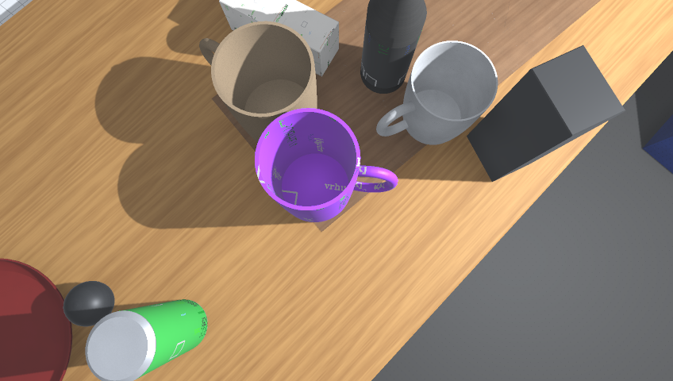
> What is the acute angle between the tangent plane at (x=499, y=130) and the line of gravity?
Approximately 0°
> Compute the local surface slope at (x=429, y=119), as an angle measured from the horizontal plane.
Approximately 90°
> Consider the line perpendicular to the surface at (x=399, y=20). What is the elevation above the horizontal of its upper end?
Approximately 23°
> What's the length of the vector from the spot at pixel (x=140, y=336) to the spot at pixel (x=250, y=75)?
Approximately 28 cm
